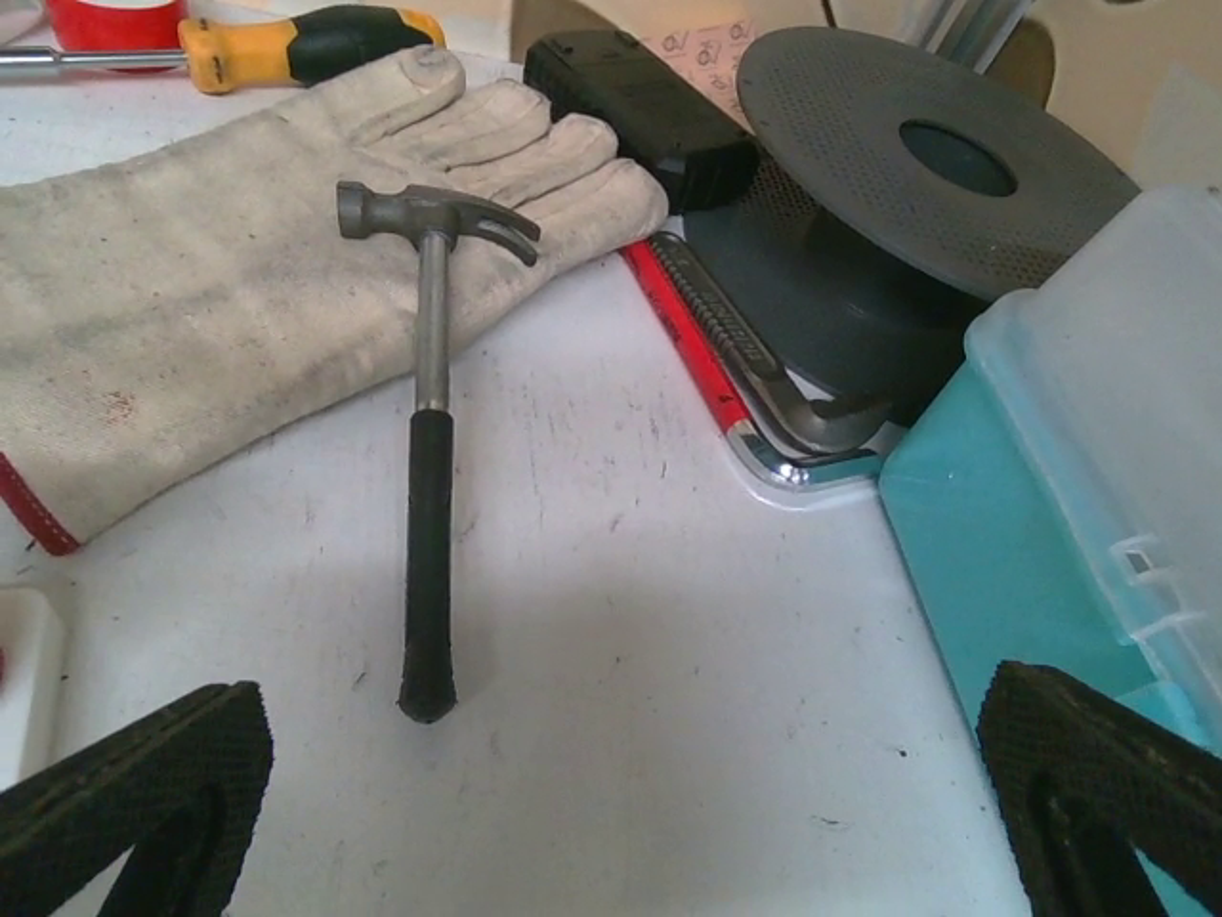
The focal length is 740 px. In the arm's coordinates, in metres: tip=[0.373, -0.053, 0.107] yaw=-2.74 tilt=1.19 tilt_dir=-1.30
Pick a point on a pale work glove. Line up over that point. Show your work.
Pale work glove: at (230, 249)
Spot straight below the gripper: (496, 861)
Offset right in the image ≈ -0.104 m
Offset up in the image ≈ 0.160 m
Image right, in the arm's axes = (cos(yaw), sin(yaw)) = (cos(-2.74), sin(-2.74)) = (-0.920, -0.391)
Image up, in the arm's axes = (-sin(yaw), cos(yaw)) = (0.391, -0.920)
Move = offset right · image right + offset up · image up = -0.104 · (-0.920, -0.391) + 0.160 · (0.391, -0.920) = (0.158, -0.107) m
Goal = tip + move = (0.373, -0.053) + (0.158, -0.107) = (0.531, -0.160) m
Length of the move = √(0.158² + (-0.107)²) = 0.191 m
Lined up before moving (within 0.02 m)? 0.191 ≥ 0.02, so no
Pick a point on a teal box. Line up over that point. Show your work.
Teal box: at (1070, 440)
Spot straight below the gripper: (496, 861)
Offset right in the image ≈ 0.124 m
Offset up in the image ≈ 0.087 m
Image right, in the arm's axes = (cos(yaw), sin(yaw)) = (cos(-2.74), sin(-2.74)) = (-0.920, -0.391)
Image up, in the arm's axes = (-sin(yaw), cos(yaw)) = (0.391, -0.920)
Move = offset right · image right + offset up · image up = 0.124 · (-0.920, -0.391) + 0.087 · (0.391, -0.920) = (-0.080, -0.129) m
Goal = tip + move = (0.373, -0.053) + (-0.080, -0.129) = (0.293, -0.182) m
Length of the move = √((-0.080)² + (-0.129)²) = 0.152 m
Lined up before moving (within 0.02 m)? 0.152 ≥ 0.02, so no
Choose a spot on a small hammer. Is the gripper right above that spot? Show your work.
Small hammer: at (430, 440)
Spot straight below the gripper: (496, 861)
Offset right in the image ≈ -0.031 m
Offset up in the image ≈ 0.095 m
Image right, in the arm's axes = (cos(yaw), sin(yaw)) = (cos(-2.74), sin(-2.74)) = (-0.920, -0.391)
Image up, in the arm's axes = (-sin(yaw), cos(yaw)) = (0.391, -0.920)
Move = offset right · image right + offset up · image up = -0.031 · (-0.920, -0.391) + 0.095 · (0.391, -0.920) = (0.066, -0.075) m
Goal = tip + move = (0.373, -0.053) + (0.066, -0.075) = (0.439, -0.128) m
Length of the move = √(0.066² + (-0.075)²) = 0.100 m
Lined up (within 0.02 m)? 0.100 ≥ 0.02, so no
